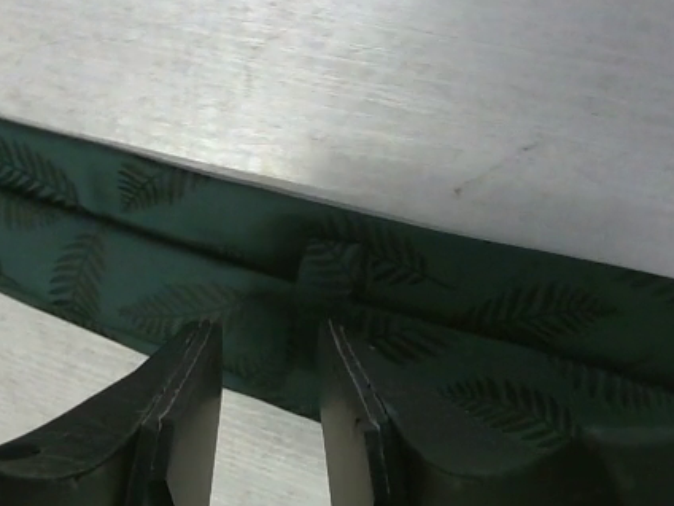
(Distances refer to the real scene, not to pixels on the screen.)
* **the spot at pixel (56, 385)–the spot at pixel (442, 249) distance:** 14 cm
* **camera depth of the spot at pixel (21, 319):** 20 cm
* **depth to the spot at pixel (442, 249):** 15 cm
* **the spot at pixel (229, 31) or the spot at pixel (56, 385) nearer camera:** the spot at pixel (229, 31)
